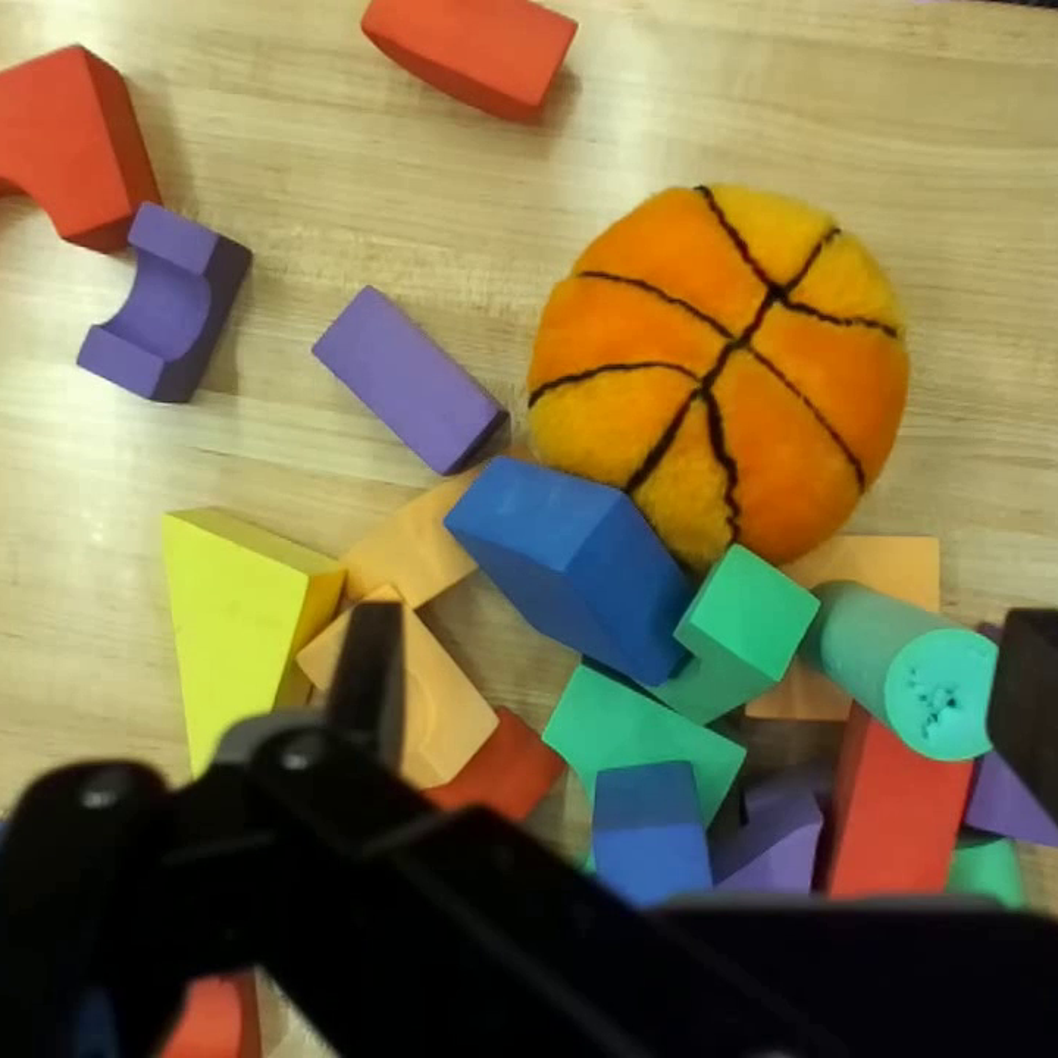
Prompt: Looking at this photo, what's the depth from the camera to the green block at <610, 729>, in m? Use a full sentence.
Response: The green block at <610, 729> has a depth from the camera of 0.437 metres.

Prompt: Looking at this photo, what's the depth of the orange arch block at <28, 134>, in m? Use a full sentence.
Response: The orange arch block at <28, 134> has a depth from the camera of 0.451 metres.

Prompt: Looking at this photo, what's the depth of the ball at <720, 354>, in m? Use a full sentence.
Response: The ball at <720, 354> has a depth from the camera of 0.361 metres.

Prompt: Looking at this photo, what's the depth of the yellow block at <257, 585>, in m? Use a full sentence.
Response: The yellow block at <257, 585> has a depth from the camera of 0.448 metres.

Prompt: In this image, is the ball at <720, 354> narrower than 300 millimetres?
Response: yes

